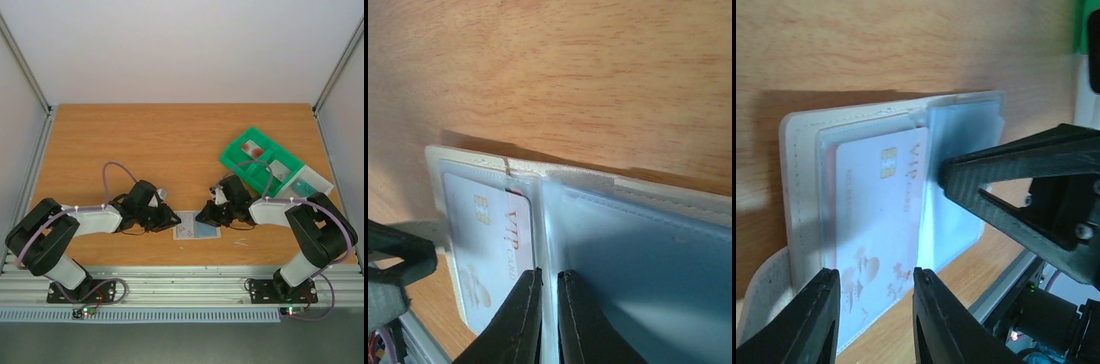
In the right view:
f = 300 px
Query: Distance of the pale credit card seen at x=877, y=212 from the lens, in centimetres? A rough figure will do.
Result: 12 cm.
